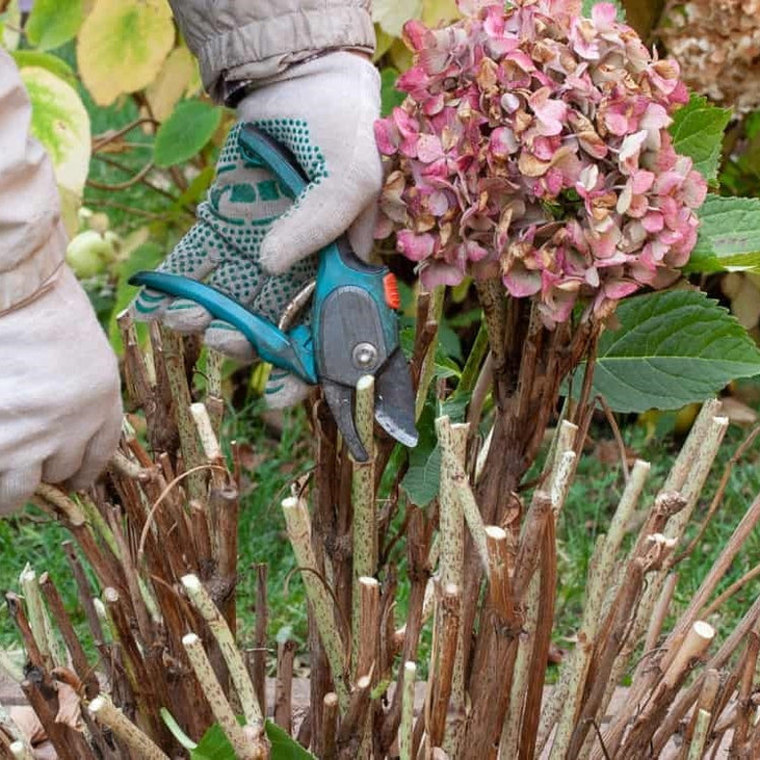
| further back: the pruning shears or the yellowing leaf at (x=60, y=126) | yellowing leaf |
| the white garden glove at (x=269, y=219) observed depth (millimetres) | 1167 |
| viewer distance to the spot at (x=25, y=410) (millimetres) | 1079 |
